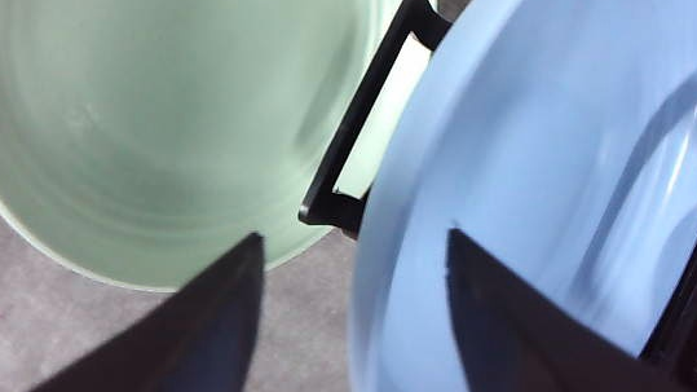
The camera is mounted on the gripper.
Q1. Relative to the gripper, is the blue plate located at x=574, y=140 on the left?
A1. No.

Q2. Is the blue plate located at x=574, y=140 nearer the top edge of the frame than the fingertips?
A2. Yes.

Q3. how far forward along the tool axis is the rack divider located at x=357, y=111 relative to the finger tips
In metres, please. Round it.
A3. 0.11

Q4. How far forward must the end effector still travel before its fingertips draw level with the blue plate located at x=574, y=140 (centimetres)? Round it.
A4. 8

